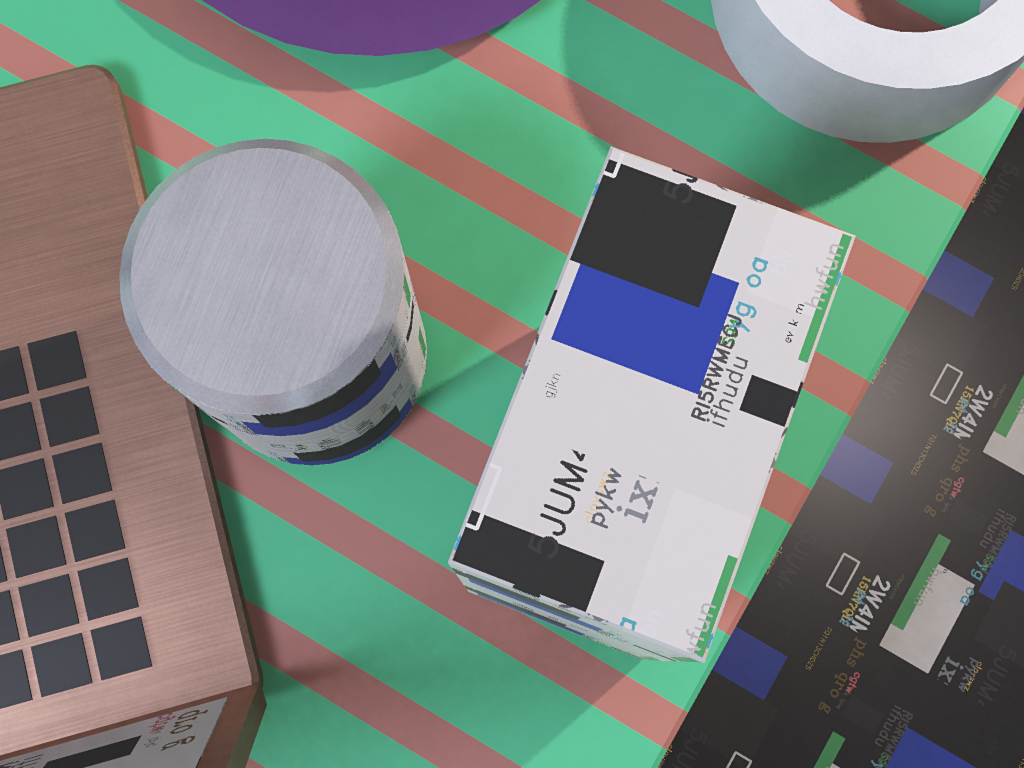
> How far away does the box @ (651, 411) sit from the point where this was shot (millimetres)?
322mm
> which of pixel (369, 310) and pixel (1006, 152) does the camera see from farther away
pixel (1006, 152)
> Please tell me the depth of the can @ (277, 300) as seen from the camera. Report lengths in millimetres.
370mm
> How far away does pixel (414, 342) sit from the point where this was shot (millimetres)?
425mm
